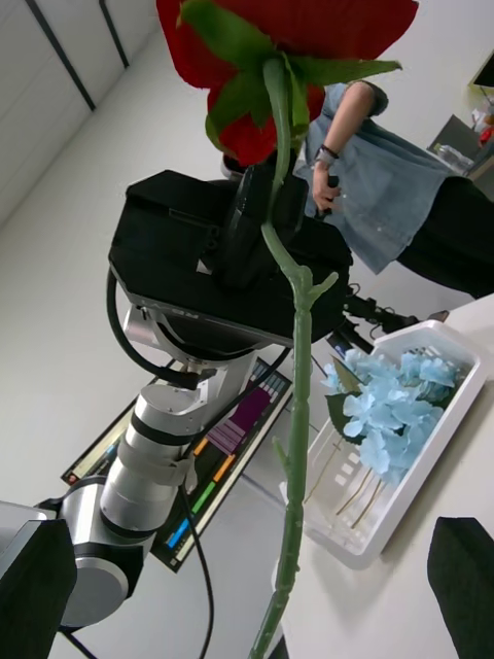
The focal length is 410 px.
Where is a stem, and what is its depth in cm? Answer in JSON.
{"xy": [275, 76], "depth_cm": 14.0}
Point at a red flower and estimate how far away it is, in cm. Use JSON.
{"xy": [314, 28], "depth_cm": 13.3}
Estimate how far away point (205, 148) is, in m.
2.473
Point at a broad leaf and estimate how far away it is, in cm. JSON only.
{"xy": [225, 35], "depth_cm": 13.3}
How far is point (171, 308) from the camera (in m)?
0.191
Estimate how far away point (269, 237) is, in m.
0.133
